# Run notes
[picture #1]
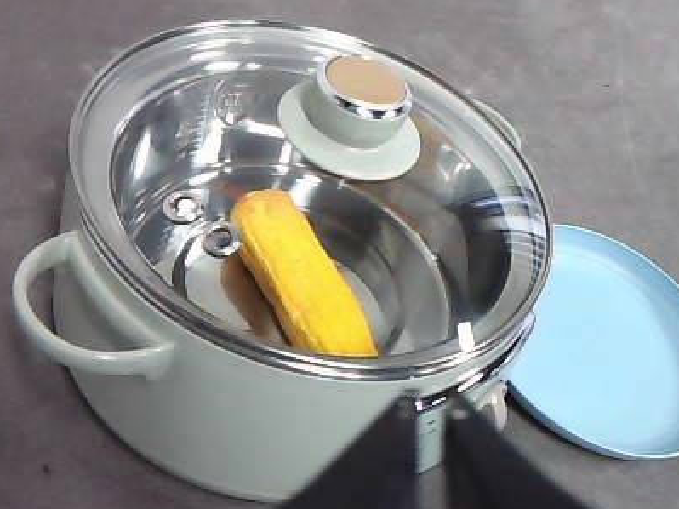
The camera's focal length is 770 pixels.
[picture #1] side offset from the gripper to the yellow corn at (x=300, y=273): 68 mm to the left
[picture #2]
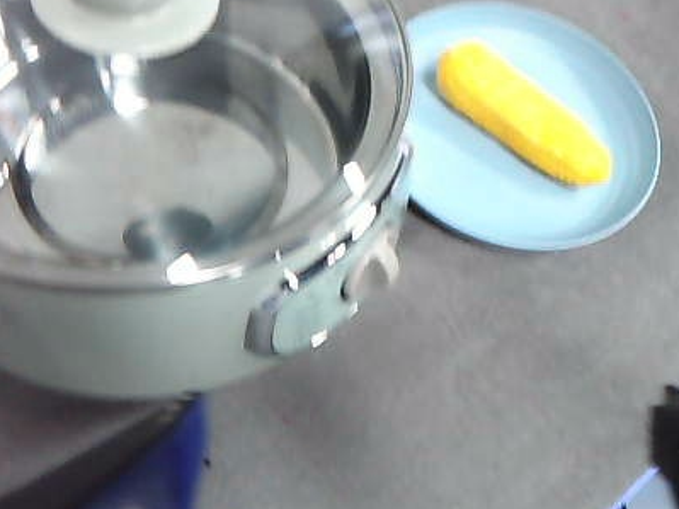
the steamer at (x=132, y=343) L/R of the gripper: Left
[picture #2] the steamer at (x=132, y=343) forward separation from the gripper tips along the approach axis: 168 mm
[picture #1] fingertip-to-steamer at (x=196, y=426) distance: 239 mm
